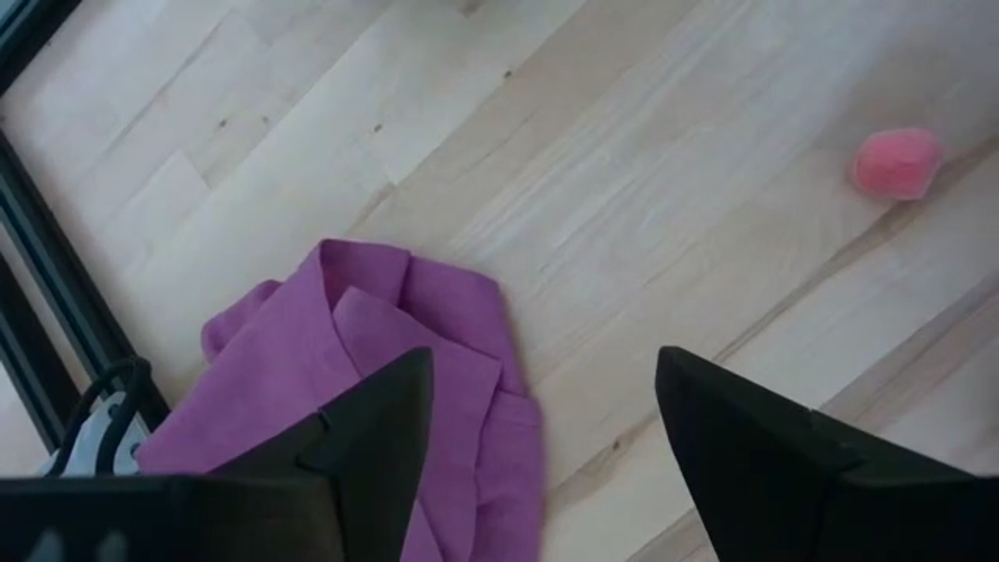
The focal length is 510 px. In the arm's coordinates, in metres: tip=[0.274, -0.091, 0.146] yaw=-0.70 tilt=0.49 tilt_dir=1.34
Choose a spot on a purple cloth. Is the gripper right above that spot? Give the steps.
Purple cloth: at (289, 362)
Spot straight below the gripper: (595, 346)
Gap right in the picture ≈ -0.132 m
Gap up in the picture ≈ -0.006 m
Picture right, in the arm's axes = (cos(yaw), sin(yaw)) = (cos(-0.70), sin(-0.70)) = (0.765, -0.644)
Picture up, in the arm's axes = (-sin(yaw), cos(yaw)) = (0.644, 0.765)
Move = gap right · picture right + gap up · picture up = -0.132 · (0.765, -0.644) + (-0.006) · (0.644, 0.765) = (-0.105, 0.080) m
Target = tip + move = (0.274, -0.091) + (-0.105, 0.080) = (0.169, -0.011) m
Distance to move = √((-0.105)² + 0.080²) = 0.132 m
Lined up (within 0.02 m)? 0.132 ≥ 0.02, so no
